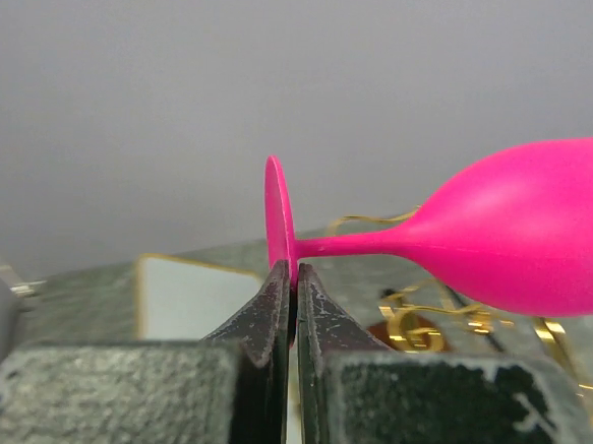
If you measured straight from point (350, 116) to point (518, 123) with a ruler, what would you get? No need to be exact. Spell it out.
Answer:
thirty-four centimetres
If you measured straight from point (217, 131) to point (18, 196) with a ruler, what would you get? No need to be exact. Spell it out.
Answer:
thirty centimetres
If you measured straight from point (471, 83) to point (503, 194) with a ruler, what would you get? No need to be exact. Spell it out.
Answer:
fifty-six centimetres
depth of point (217, 131)
No need to be exact. Spell it out.
Answer:
fifty-eight centimetres
How far into the scene is point (477, 259), counting from the camera? No need to be exact. Spell it out.
Answer:
sixteen centimetres
Does point (518, 123) fall at a range of less than 200 centimetres from the camera? Return a boolean.
Answer:
true
